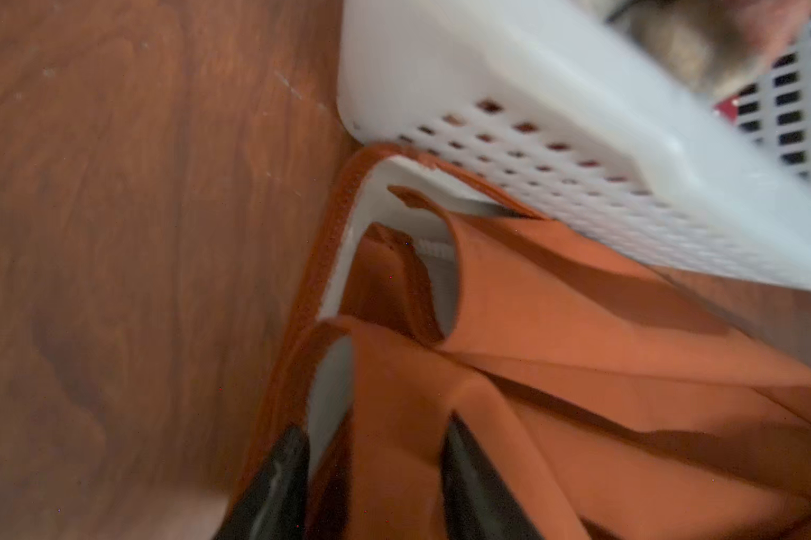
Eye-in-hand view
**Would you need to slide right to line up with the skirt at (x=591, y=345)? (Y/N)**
Y

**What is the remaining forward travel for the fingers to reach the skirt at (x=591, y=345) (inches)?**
1.3

